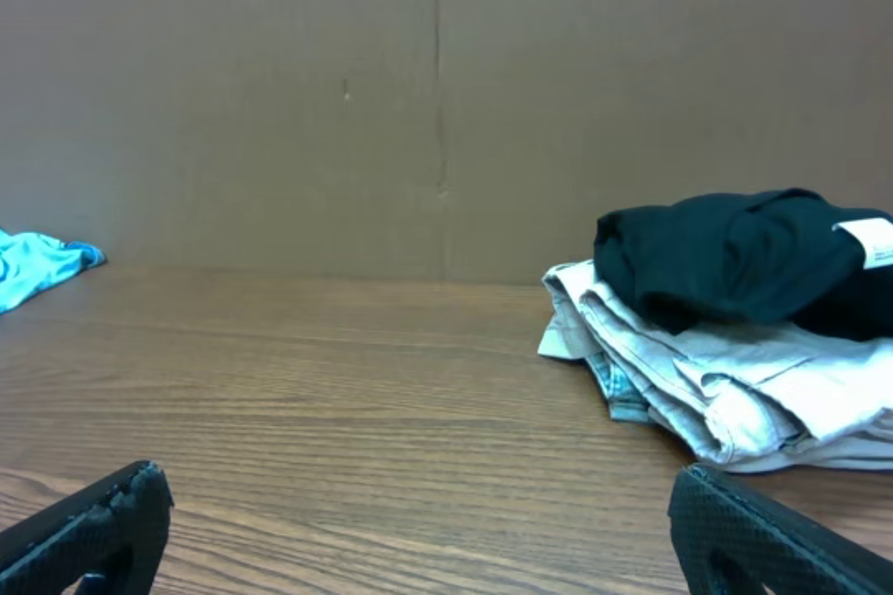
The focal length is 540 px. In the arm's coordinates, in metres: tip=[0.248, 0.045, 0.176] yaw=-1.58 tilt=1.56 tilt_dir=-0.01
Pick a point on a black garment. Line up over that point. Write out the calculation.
Black garment: pixel (723, 257)
Spot straight below the gripper: below the image
Gap right in the image: about 0.195 m
Gap up in the image: about 0.253 m
Image right, in the arm's axes = (cos(yaw), sin(yaw)) = (cos(-1.58), sin(-1.58)) = (-0.009, -1.000)
Image up, in the arm's axes = (-sin(yaw), cos(yaw)) = (1.000, -0.009)
Move = gap right * image right + gap up * image up = 0.195 * (-0.009, -1.000) + 0.253 * (1.000, -0.009) = (0.251, -0.197) m
New position = tip + move = (0.248, 0.045) + (0.251, -0.197) = (0.499, -0.152) m
Distance to move = sqrt(0.251^2 + (-0.197)^2) = 0.319 m
Lined up to begin with (within 0.02 m)? 0.319 >= 0.02, so no
